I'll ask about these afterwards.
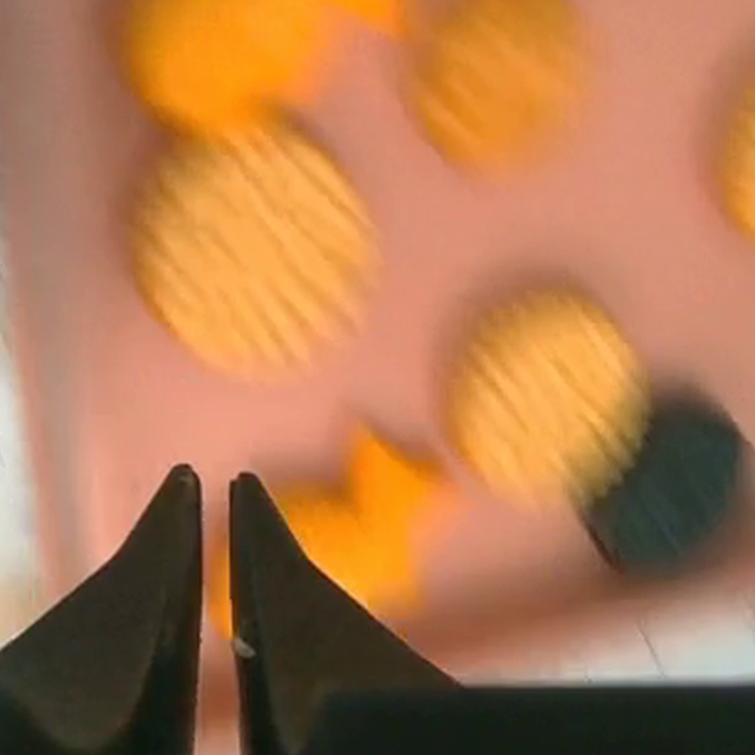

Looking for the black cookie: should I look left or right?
right
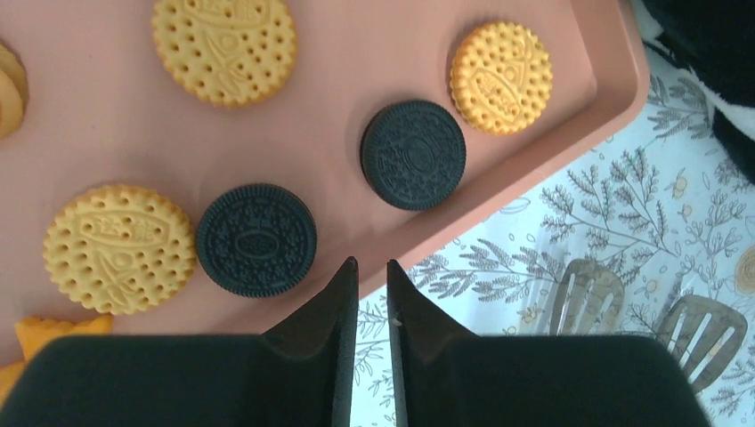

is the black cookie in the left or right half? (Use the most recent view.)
left
